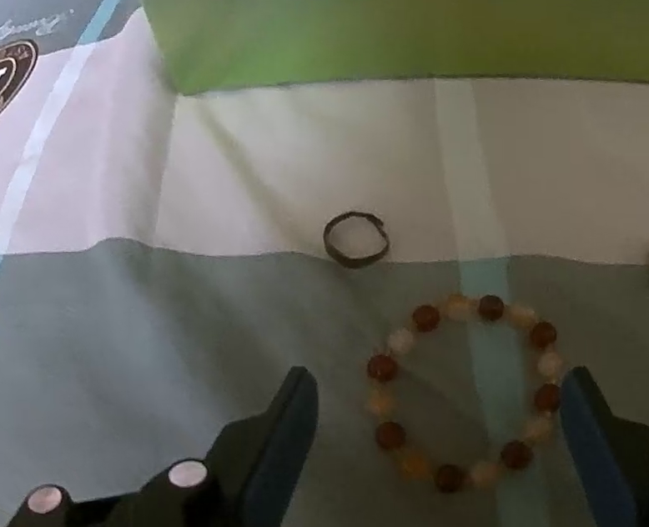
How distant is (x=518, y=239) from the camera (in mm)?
158

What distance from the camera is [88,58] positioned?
0.24m

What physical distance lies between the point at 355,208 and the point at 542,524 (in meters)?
0.12

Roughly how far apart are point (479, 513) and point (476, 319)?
0.06 metres

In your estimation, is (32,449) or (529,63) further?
(529,63)

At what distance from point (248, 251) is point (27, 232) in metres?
0.11

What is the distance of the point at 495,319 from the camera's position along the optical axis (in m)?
0.15

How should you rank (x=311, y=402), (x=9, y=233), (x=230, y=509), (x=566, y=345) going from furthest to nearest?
(x=9, y=233) > (x=566, y=345) > (x=311, y=402) > (x=230, y=509)

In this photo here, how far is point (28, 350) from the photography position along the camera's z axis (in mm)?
167

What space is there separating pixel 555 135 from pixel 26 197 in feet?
0.74

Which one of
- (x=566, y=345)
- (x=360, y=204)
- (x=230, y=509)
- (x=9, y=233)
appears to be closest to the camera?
(x=230, y=509)

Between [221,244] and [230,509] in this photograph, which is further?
[221,244]

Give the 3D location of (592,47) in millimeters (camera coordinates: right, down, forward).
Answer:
(103, -87, 171)

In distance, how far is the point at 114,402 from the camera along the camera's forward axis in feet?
0.50

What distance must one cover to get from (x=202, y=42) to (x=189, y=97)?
0.101 ft

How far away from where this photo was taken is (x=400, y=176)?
0.577 ft

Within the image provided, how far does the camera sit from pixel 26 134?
0.730ft

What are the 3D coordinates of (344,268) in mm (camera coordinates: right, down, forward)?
(6, 1, 162)

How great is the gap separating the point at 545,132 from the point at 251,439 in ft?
0.50

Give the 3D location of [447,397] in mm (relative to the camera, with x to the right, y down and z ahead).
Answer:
(34, 38, 139)

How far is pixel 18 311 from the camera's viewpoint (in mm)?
175

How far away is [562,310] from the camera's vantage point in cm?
14.4

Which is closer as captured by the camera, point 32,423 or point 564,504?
point 564,504
